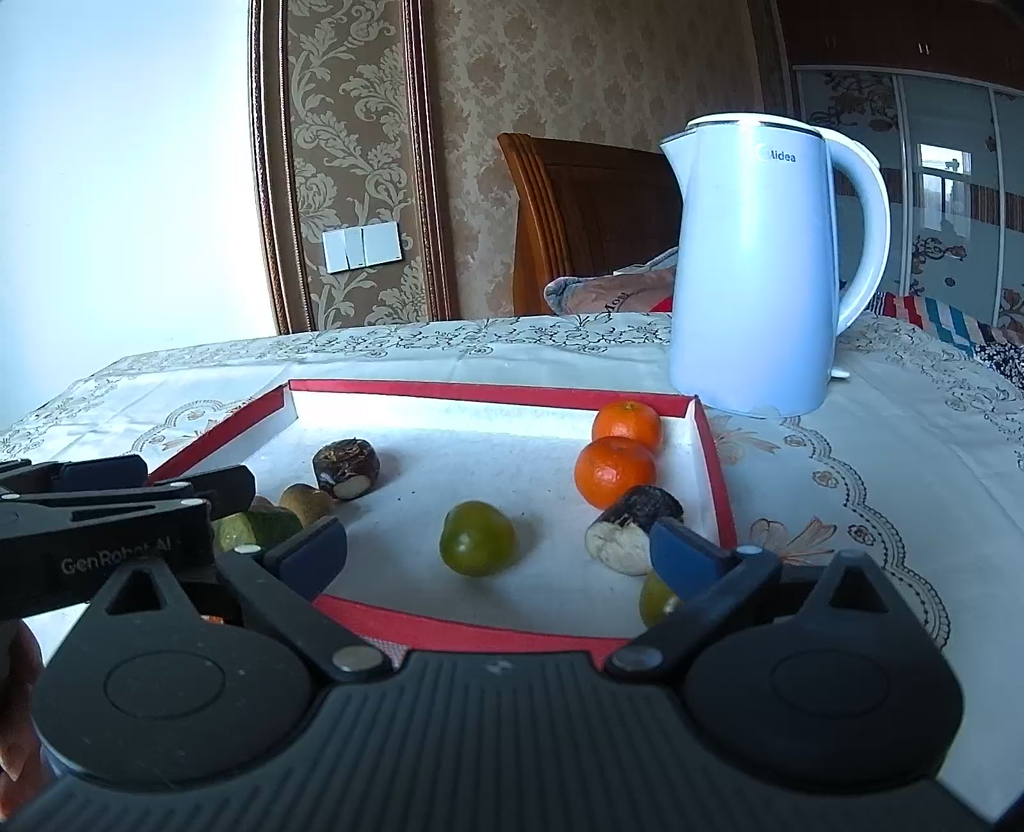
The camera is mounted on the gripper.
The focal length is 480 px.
The green citrus at <477, 537> measures 33 mm across.
The distance between the lens and the white electric kettle at <756, 269> is 307 mm.
